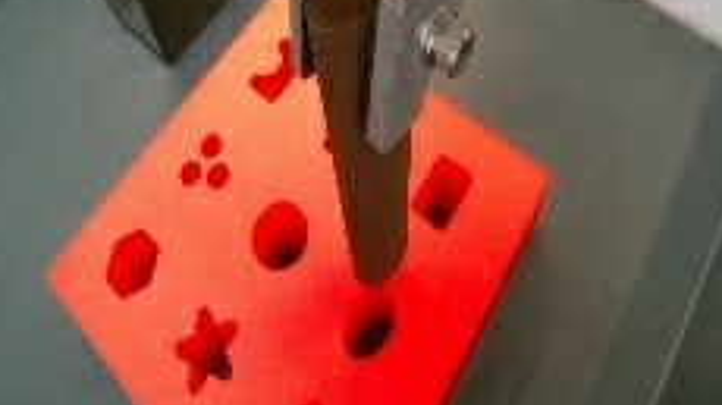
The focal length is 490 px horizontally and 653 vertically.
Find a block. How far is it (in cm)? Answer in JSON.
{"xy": [167, 296], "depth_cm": 29.6}
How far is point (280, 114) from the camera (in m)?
0.339
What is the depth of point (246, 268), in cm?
29.7
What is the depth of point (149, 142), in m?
0.409
